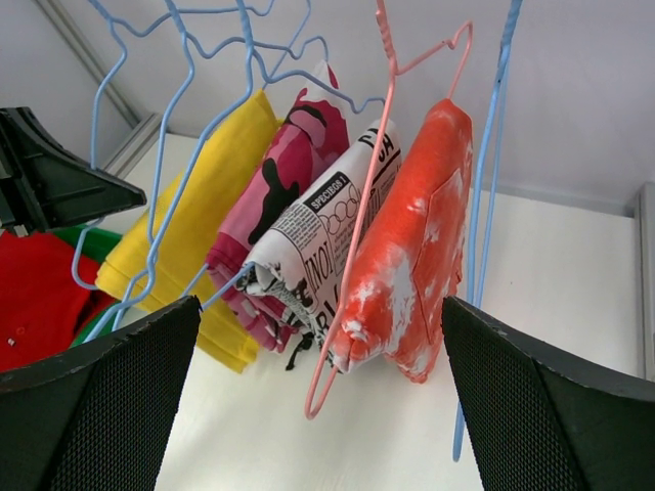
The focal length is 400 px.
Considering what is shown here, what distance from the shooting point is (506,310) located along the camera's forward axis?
57.1 cm

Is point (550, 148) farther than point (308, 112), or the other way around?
point (550, 148)

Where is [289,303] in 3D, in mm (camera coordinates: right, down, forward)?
(-37, 53, 394)

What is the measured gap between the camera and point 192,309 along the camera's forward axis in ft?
0.47

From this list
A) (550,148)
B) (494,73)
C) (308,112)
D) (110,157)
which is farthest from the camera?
(110,157)

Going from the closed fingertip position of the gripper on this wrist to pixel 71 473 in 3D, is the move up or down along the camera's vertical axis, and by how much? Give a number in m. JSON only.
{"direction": "down", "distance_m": 0.022}

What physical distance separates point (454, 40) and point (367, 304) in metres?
0.40

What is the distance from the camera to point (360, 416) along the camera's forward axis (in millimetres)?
532

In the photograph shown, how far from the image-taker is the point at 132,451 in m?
0.10

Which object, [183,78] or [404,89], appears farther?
[183,78]

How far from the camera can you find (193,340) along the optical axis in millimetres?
144

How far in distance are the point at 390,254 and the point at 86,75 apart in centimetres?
89.7

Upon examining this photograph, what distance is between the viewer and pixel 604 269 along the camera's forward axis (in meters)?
0.57

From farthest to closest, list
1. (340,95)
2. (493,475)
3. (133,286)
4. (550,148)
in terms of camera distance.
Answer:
(550,148) → (340,95) → (133,286) → (493,475)

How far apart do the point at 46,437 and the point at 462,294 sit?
582 millimetres

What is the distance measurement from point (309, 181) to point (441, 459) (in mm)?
371

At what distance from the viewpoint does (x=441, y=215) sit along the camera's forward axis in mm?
357

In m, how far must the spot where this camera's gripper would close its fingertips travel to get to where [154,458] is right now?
0.07

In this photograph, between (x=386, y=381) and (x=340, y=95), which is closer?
(x=340, y=95)

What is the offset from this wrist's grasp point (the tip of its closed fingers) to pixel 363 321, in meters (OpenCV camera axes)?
(0.030, 0.033, 0.143)

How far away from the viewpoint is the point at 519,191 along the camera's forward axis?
0.68m

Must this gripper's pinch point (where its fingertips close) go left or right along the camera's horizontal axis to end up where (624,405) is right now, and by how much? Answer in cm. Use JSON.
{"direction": "right", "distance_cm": 4.9}

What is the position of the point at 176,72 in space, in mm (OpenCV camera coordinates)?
(-306, -359, 807)

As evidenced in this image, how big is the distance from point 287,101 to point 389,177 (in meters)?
0.39

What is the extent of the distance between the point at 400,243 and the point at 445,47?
36.8 centimetres

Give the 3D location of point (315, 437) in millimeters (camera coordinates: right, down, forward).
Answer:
(-15, 250, 529)

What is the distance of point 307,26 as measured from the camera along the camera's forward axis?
60.1cm
